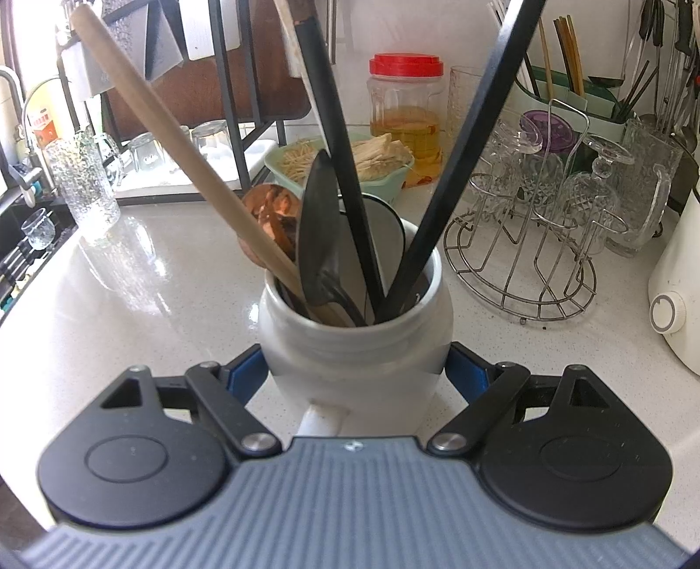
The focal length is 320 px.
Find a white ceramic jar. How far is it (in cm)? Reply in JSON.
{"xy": [358, 382], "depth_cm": 9.4}
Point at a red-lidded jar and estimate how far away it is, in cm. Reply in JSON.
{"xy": [404, 83], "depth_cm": 32.6}
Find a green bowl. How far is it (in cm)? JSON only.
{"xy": [385, 188], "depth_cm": 31.5}
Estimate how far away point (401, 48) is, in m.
0.366
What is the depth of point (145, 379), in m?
0.070
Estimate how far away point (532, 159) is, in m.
0.245
